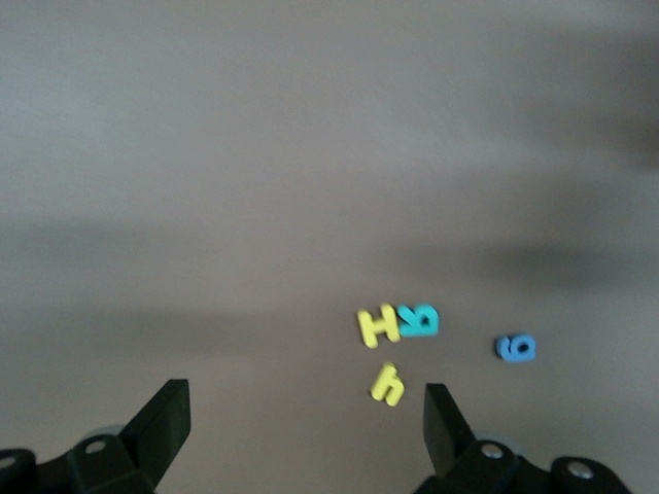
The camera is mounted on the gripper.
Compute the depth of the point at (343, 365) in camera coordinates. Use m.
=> 0.35
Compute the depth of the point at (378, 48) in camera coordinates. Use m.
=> 0.30
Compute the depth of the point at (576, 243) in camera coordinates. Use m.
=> 0.35
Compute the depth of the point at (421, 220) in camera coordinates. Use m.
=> 0.33
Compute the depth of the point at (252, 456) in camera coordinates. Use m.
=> 0.35
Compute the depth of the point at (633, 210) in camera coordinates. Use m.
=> 0.35
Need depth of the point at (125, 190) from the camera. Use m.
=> 0.31
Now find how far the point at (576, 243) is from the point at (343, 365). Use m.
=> 0.23
